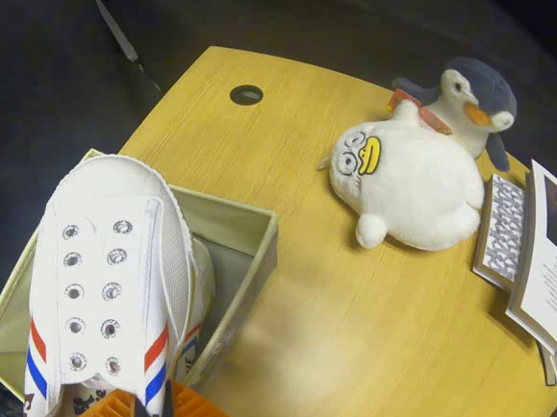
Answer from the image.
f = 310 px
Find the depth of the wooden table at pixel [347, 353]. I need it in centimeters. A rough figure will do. 34 centimeters
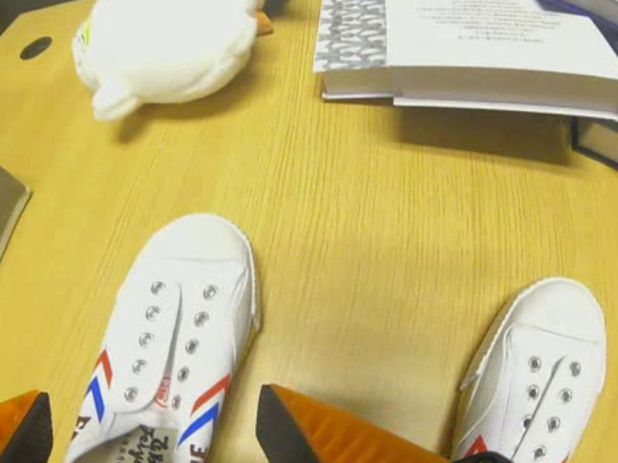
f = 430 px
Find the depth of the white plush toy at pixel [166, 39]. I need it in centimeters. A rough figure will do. 29 centimeters
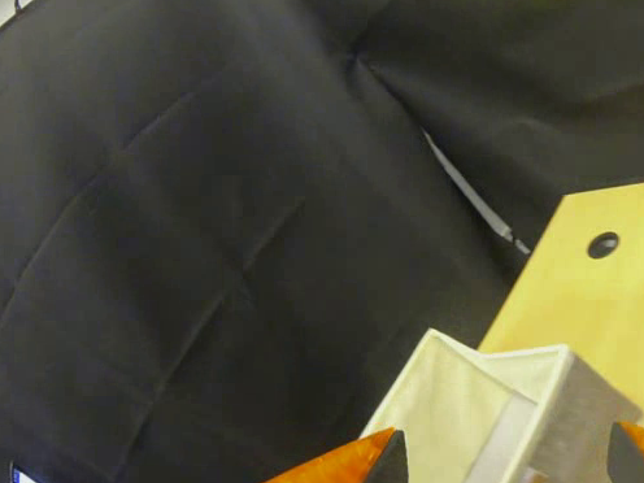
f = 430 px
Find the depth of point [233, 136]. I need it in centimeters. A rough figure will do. 95 centimeters
